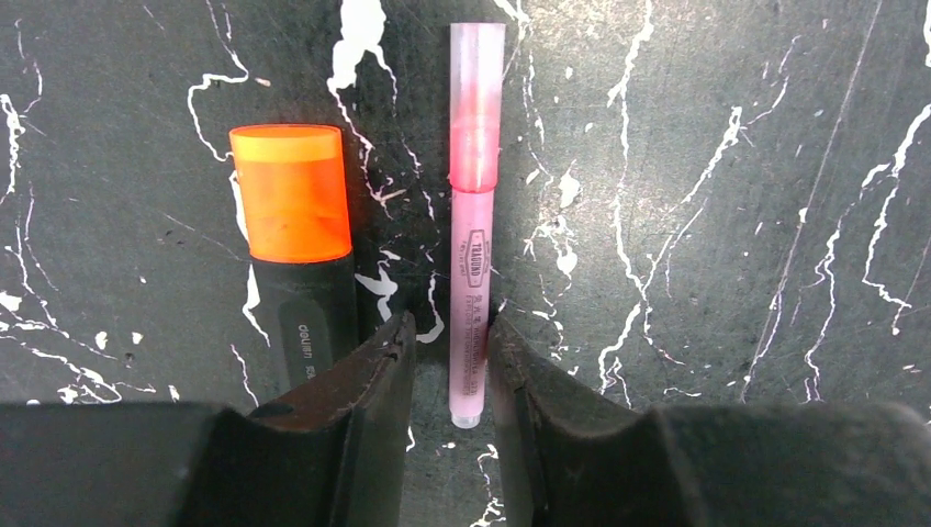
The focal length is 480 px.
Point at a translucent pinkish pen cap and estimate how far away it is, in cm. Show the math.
Location: (477, 55)
Edges: (450, 107), (499, 108)
Size in the image = √((499 − 450)² + (108 − 107)²) = 49 px
Real size ≈ 1.2 cm
Distance = focal length × real size ÷ size in the image = 480 × 1.2 ÷ 49 = 11.8 cm
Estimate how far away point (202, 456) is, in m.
0.034
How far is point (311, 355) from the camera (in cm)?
13.9
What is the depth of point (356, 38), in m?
0.115
